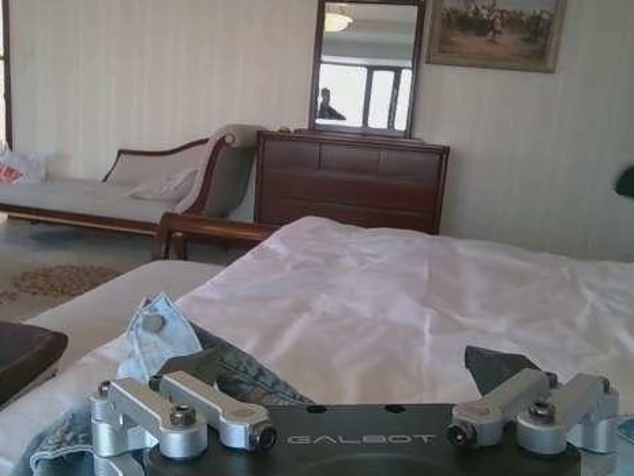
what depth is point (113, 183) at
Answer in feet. 12.3
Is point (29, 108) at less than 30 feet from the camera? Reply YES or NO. YES.
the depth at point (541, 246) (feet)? 11.5
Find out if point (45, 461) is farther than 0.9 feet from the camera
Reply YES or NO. YES.
